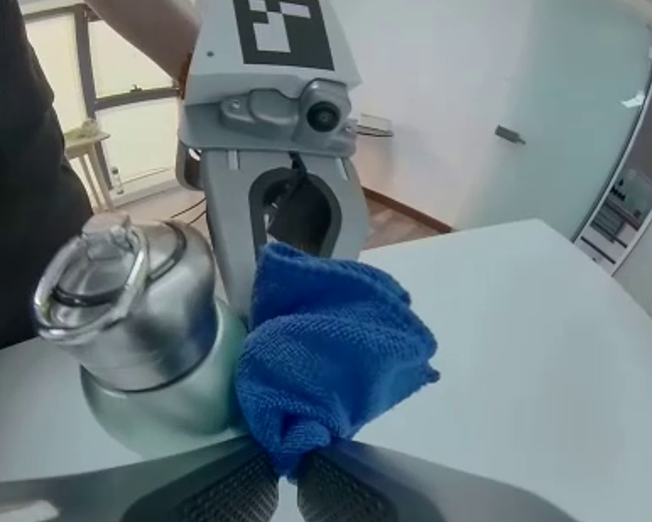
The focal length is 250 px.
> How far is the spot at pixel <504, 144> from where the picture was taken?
71.0 inches.
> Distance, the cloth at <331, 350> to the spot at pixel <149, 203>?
112.5 inches.
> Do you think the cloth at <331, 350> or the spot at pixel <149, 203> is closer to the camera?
The cloth at <331, 350>.
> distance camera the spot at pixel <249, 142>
5.0 inches.
